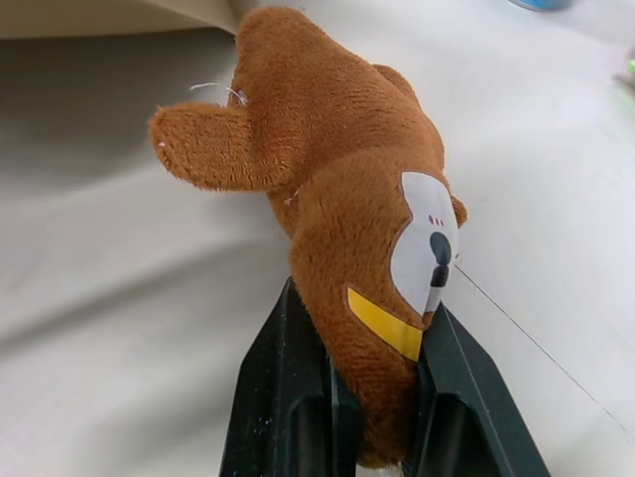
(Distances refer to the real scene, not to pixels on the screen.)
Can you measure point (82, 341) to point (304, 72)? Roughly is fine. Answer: 9 cm
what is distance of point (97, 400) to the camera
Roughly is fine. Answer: 10 cm
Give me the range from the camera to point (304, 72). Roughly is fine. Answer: 10 cm
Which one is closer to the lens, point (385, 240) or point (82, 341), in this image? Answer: point (385, 240)
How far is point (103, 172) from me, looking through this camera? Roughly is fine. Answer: 13 cm
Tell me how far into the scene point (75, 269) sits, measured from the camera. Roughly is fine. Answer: 11 cm
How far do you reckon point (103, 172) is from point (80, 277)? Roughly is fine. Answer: 4 cm
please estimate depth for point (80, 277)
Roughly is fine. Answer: 11 cm
